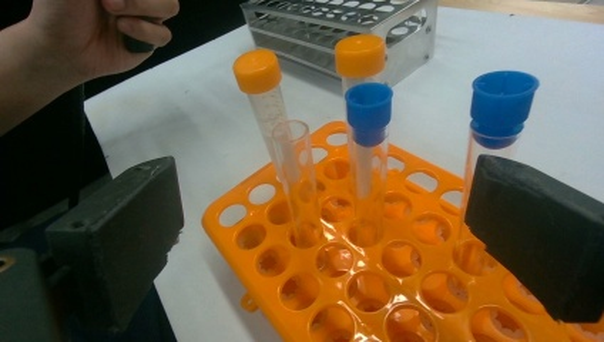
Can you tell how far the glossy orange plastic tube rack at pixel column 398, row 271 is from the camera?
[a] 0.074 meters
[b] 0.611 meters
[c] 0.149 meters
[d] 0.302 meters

c

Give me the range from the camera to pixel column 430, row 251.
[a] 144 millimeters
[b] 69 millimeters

a

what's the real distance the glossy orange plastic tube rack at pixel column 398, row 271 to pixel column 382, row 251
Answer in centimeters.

1.2 centimeters

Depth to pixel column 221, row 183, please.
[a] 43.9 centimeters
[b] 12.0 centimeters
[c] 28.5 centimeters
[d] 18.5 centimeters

c

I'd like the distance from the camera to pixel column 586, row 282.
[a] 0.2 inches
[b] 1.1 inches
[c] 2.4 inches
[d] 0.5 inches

c

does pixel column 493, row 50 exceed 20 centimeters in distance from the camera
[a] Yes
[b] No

a

